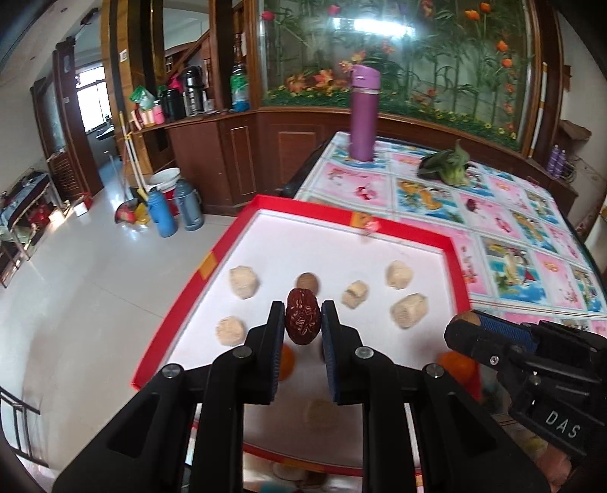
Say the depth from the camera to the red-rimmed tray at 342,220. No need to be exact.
28 cm.
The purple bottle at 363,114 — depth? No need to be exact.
42 cm.
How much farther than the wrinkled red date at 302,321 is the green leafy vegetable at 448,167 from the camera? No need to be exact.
29 cm.
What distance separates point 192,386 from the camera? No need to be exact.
6 cm.
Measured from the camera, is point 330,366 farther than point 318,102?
No.
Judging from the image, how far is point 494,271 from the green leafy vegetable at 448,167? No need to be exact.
26 cm.
